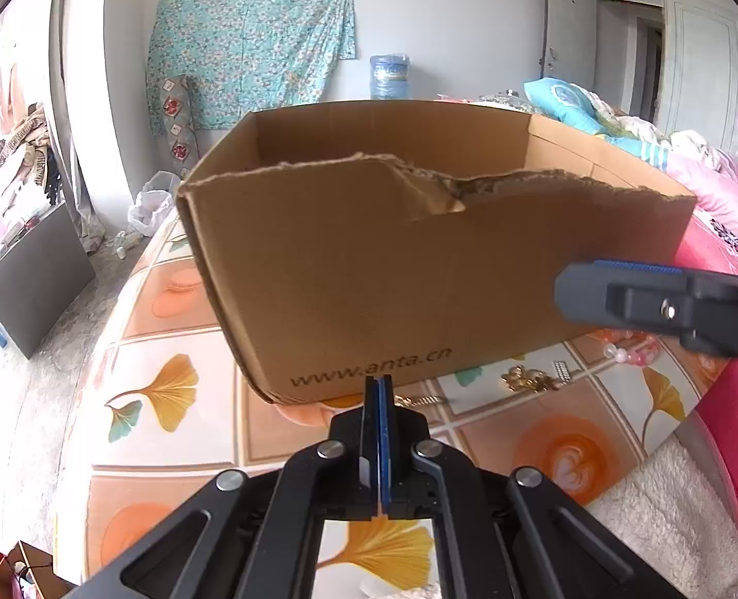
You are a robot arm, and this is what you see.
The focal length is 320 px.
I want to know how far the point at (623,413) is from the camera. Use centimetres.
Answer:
~13.2 centimetres
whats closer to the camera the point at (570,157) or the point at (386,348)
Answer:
The point at (386,348)
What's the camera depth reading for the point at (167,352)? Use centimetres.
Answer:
~16.8 centimetres
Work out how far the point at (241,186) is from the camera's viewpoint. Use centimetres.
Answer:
~7.7 centimetres
